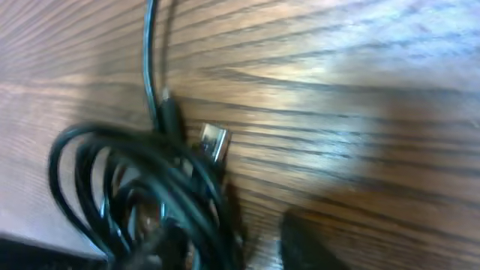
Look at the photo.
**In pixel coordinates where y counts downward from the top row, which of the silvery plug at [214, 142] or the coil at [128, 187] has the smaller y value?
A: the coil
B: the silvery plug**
B

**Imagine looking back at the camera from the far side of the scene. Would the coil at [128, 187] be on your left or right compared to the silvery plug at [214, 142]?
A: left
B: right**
B

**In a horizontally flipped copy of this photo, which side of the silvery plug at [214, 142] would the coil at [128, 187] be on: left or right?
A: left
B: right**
B

